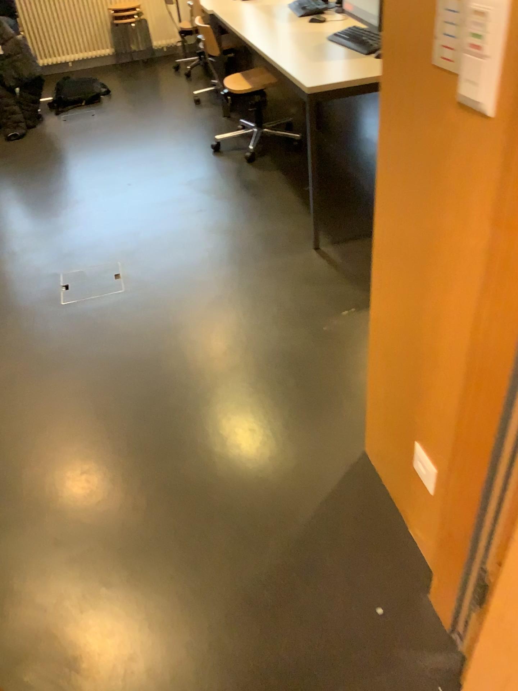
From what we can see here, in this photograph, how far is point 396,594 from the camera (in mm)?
1393

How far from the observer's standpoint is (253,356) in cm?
215

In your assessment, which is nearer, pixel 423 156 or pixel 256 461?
pixel 423 156

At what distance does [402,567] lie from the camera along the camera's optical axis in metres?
1.45

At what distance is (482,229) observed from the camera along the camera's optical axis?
86 centimetres

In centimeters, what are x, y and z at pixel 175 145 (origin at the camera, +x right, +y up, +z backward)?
(-59, 137, -408)

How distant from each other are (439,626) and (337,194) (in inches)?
93.1

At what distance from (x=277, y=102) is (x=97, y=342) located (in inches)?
111

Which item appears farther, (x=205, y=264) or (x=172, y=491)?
(x=205, y=264)

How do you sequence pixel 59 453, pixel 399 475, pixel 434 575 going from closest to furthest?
1. pixel 434 575
2. pixel 399 475
3. pixel 59 453

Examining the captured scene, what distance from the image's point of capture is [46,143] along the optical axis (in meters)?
4.41

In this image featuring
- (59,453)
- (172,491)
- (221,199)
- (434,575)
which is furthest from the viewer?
(221,199)

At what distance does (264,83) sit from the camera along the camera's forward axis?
12.1 feet

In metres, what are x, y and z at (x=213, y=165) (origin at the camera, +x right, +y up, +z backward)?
(-0.29, 1.12, -3.71)

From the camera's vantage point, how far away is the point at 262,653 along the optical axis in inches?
51.7

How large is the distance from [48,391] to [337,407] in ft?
3.45

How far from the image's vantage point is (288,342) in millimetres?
2199

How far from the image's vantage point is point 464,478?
3.42 feet

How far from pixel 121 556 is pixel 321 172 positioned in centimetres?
257

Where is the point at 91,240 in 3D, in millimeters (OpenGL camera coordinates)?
(-874, 515, -3016)

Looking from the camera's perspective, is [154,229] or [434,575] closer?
[434,575]

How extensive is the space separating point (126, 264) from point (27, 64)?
2.75 meters

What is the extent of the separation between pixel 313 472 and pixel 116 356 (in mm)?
945
